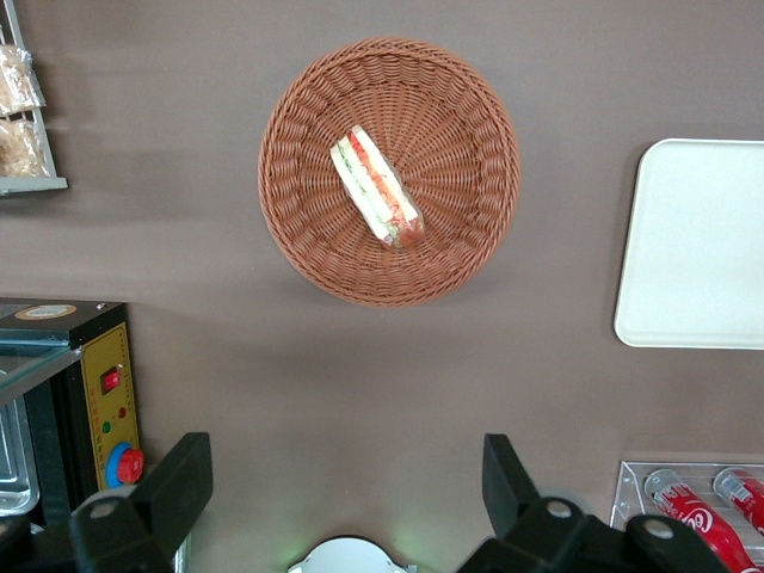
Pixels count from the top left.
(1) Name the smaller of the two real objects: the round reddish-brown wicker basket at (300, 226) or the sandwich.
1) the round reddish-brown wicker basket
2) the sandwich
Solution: 2
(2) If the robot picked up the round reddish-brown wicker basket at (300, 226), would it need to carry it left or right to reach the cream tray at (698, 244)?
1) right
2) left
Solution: 1
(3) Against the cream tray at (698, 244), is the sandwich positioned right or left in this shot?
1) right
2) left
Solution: 2
